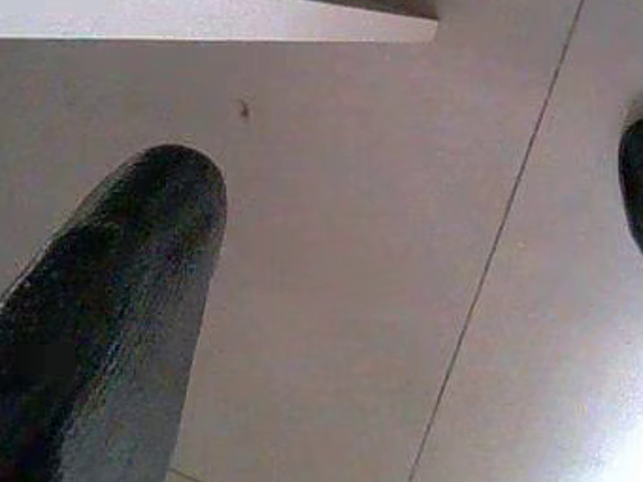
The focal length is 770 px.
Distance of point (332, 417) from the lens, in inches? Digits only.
28.9
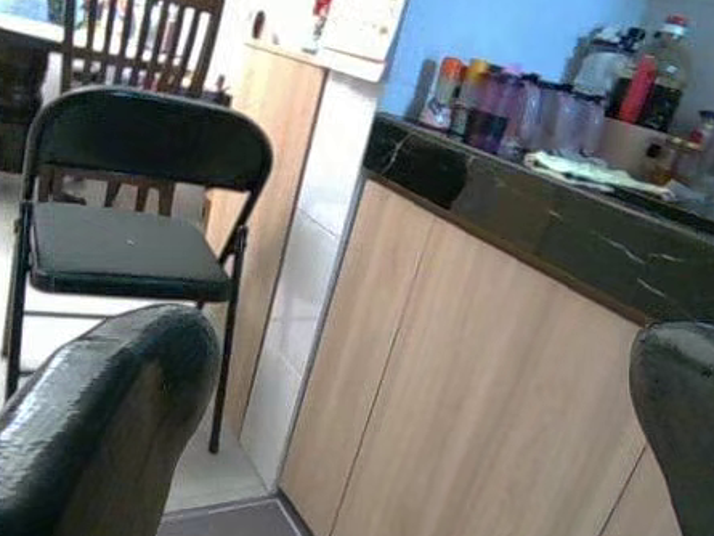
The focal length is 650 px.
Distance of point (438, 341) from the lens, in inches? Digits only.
40.7
